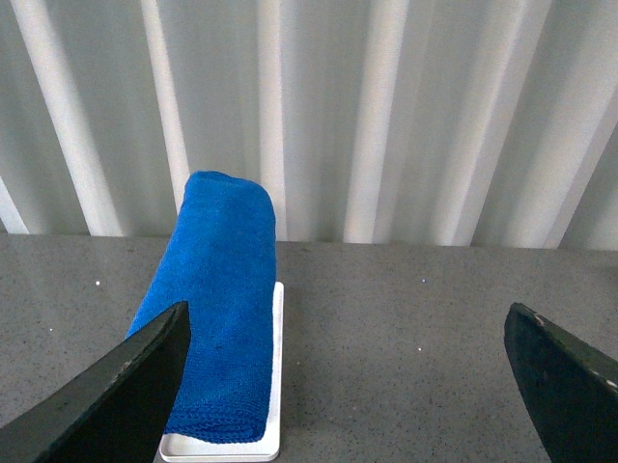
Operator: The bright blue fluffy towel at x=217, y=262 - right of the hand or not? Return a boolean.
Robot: False
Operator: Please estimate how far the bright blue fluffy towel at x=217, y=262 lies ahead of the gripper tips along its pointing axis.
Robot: Roughly 0.196 m
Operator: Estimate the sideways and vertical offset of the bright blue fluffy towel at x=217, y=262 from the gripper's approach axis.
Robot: Left by 0.086 m; down by 0.113 m
